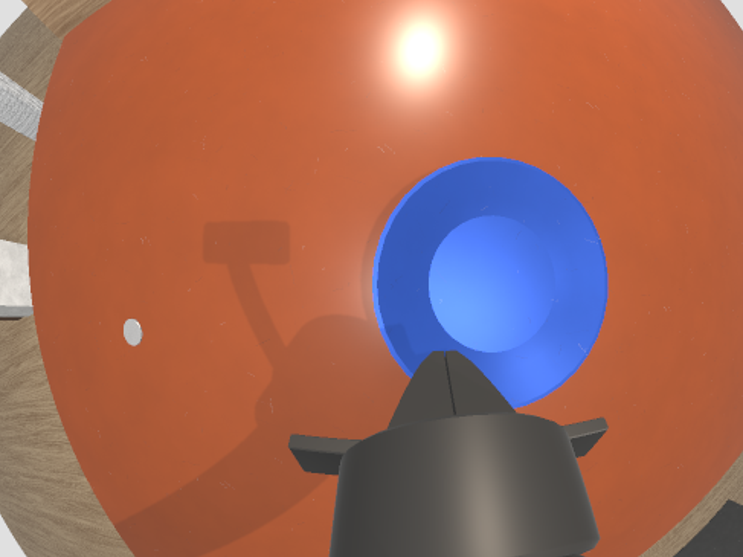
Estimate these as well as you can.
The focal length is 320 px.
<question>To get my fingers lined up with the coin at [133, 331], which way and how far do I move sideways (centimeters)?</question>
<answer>Roughly 23.8 cm left for the coin at [133, 331].</answer>
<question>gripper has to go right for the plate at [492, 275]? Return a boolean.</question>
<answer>true</answer>
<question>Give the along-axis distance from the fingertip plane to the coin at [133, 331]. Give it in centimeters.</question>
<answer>That'd be 3.4 cm.</answer>
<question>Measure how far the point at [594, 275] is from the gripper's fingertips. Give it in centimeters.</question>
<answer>About 14.6 cm from the point at [594, 275].</answer>
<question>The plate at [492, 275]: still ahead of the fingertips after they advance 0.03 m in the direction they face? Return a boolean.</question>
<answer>true</answer>
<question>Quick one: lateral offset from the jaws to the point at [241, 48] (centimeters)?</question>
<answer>Just about 17.1 cm left.</answer>
